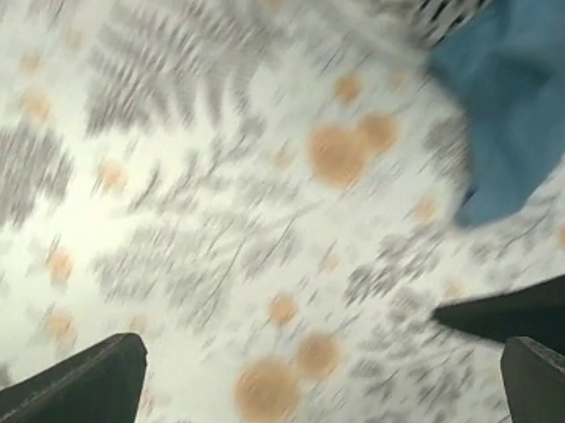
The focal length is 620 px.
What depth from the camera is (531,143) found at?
48.0 cm

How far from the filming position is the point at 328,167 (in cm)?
43.7

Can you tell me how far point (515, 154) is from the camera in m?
0.48

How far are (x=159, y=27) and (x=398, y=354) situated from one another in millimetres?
270

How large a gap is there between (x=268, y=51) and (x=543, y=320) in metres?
0.29

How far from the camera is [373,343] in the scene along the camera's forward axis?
1.339ft

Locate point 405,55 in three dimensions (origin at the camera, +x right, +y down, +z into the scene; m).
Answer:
(0.093, -0.116, 0.473)

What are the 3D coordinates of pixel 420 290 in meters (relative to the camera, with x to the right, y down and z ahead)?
(0.099, 0.056, 0.433)

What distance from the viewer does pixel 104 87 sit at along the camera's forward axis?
1.307ft

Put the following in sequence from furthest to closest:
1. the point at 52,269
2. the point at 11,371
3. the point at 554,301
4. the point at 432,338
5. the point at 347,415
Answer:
the point at 432,338 → the point at 347,415 → the point at 52,269 → the point at 11,371 → the point at 554,301

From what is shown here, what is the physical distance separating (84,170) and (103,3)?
11.4 cm

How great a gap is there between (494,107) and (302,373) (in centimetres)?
25.6

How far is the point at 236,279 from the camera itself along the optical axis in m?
0.39

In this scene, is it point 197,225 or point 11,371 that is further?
point 197,225

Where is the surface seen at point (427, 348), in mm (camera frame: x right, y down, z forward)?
(102, 96, 421)

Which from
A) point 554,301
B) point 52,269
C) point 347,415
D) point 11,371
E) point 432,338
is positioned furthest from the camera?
point 432,338

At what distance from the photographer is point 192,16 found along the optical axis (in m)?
0.43

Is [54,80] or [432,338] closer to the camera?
[54,80]

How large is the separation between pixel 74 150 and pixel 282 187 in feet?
0.43

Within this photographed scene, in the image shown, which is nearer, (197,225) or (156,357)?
(156,357)

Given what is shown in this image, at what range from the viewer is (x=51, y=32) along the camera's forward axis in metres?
0.40

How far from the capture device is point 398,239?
440 millimetres

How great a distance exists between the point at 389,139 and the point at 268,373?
0.20 metres
